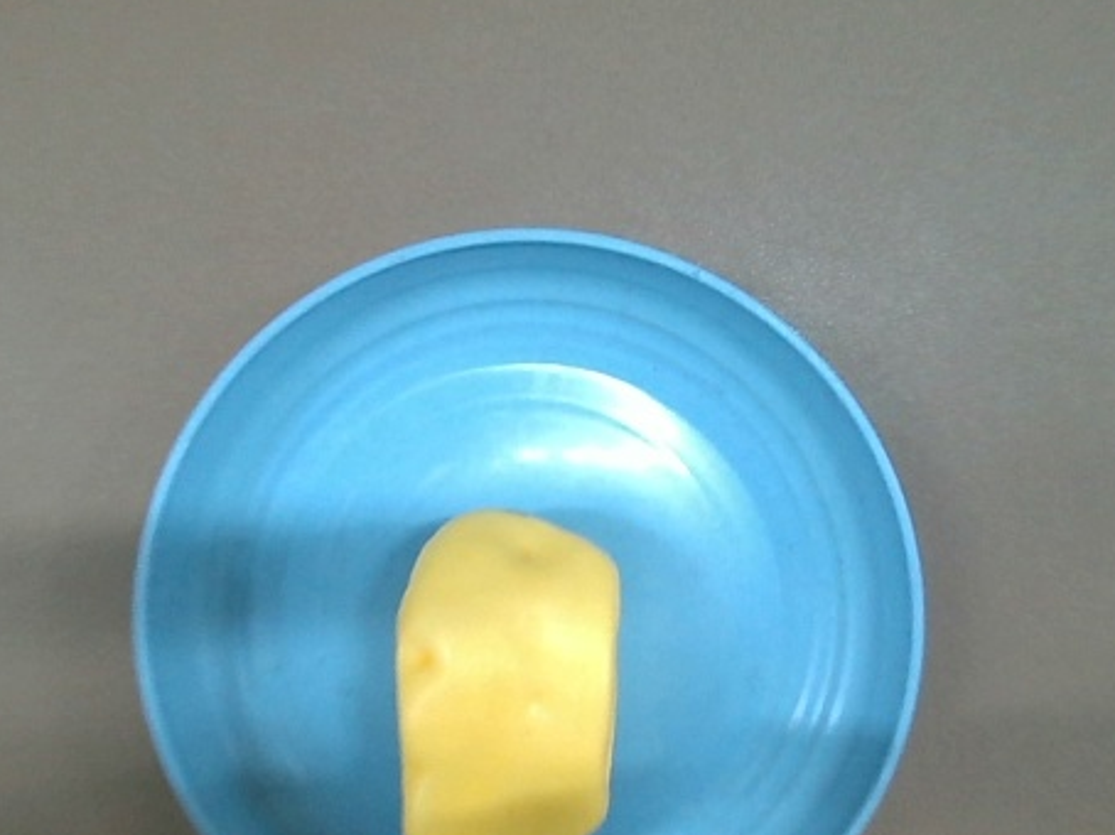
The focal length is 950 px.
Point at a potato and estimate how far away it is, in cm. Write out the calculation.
Location: (509, 698)
Opposite edges: (396, 698), (614, 707)
Size in the image = sqrt((614 - 396)**2 + (707 - 698)**2) = 218 px
Physical size ~ 5.1 cm
Depth = focal length * physical size / size in the image = 950 * 5.1 / 218 = 22.2 cm
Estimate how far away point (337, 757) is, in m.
0.26
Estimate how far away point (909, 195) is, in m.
0.24
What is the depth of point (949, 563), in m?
0.25
